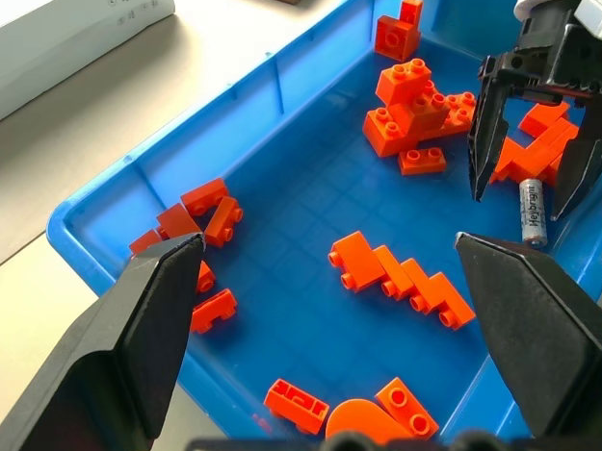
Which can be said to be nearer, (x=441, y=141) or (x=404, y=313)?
(x=404, y=313)

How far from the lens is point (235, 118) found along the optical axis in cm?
23.8

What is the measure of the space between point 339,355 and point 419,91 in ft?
0.55

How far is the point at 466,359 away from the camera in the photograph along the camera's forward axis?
19.3 centimetres

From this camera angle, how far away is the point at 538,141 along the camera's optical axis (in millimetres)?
246

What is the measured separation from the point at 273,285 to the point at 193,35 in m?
0.26

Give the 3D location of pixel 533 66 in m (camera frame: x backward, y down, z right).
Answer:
(-0.191, -0.081, 0.118)

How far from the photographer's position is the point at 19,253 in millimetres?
235

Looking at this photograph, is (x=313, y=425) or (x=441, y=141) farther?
(x=441, y=141)

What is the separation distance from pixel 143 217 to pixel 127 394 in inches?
6.59

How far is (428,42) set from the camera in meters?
0.32

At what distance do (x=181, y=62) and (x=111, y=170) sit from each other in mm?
177

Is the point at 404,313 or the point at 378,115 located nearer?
the point at 404,313

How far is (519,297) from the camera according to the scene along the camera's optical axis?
0.07 m

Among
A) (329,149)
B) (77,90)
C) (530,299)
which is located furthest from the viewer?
(77,90)

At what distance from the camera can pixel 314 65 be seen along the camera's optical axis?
0.27m

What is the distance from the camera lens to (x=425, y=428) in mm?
168

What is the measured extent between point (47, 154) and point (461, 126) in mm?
297

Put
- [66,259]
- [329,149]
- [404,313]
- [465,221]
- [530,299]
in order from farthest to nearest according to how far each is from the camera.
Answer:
[329,149], [465,221], [404,313], [66,259], [530,299]

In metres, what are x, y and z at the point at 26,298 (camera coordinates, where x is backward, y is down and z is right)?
(-0.218, 0.043, -0.160)

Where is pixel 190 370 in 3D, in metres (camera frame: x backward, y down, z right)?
(-0.144, 0.055, -0.042)

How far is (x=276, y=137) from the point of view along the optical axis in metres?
0.27

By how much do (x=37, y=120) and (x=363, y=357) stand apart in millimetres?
301
